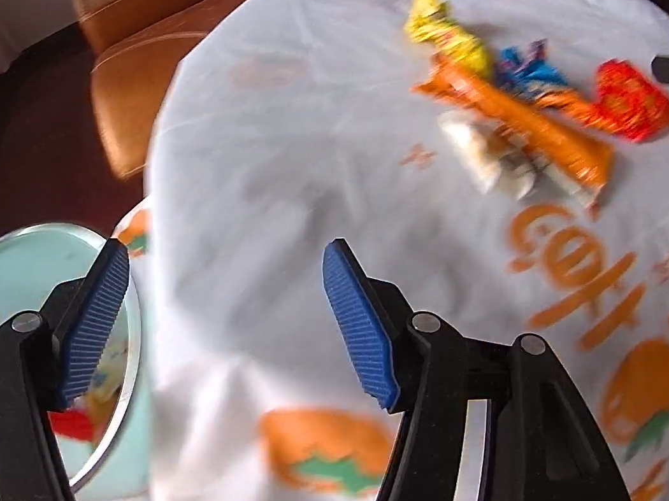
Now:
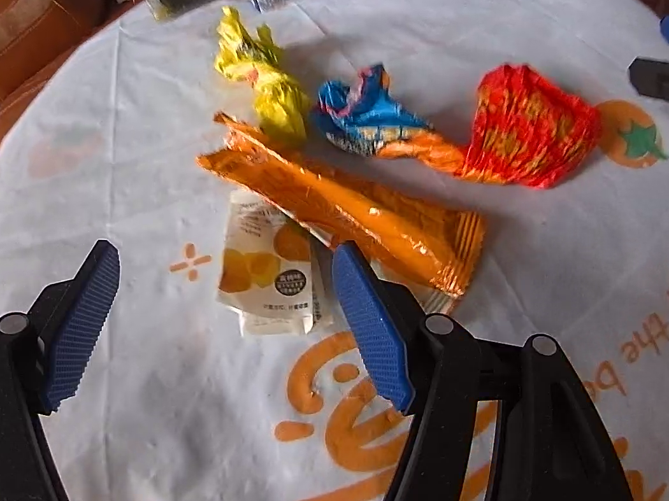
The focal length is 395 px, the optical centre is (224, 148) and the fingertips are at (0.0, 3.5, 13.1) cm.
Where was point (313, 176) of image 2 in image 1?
[511, 102]
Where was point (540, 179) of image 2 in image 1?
[636, 134]
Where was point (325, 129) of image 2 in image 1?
[502, 80]
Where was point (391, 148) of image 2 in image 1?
[546, 99]
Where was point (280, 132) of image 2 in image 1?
[476, 76]
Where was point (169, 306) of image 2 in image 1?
[408, 185]
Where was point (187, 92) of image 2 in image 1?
[379, 42]
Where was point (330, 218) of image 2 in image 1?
[527, 132]
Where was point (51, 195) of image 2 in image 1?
[268, 101]
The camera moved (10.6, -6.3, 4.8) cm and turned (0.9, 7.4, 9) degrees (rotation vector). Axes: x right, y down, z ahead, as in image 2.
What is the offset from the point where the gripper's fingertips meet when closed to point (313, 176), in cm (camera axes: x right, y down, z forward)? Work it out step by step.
Match in image 1: (511, 102)
Lens distortion: too large to triangulate
Depth by eye ≈ 16.9 cm
Right of the camera = (x - centre x) * depth / focal length = (313 - 224) * 16.9 / 395 = 3.8 cm
Down from the camera = (y - centre y) * depth / focal length = (176 - 148) * 16.9 / 395 = 1.2 cm
Offset = (right, down, depth) - fingertips = (3.8, 1.2, 16.9) - (0.0, 3.5, 13.1) = (3.8, -2.3, 3.8) cm
Would the fingertips close on that exact spot? no
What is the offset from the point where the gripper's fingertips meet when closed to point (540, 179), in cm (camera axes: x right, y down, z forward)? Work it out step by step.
Match in image 1: (636, 134)
Lens distortion: too large to triangulate
Depth by eye ≈ 13.8 cm
Right of the camera ≈ 14.6 cm
Down from the camera ≈ 1.4 cm
Offset = (right, down, depth) - fingertips = (14.6, 1.4, 13.8) - (0.0, 3.5, 13.1) = (14.6, -2.1, 0.7) cm
Would the fingertips close on that exact spot? no
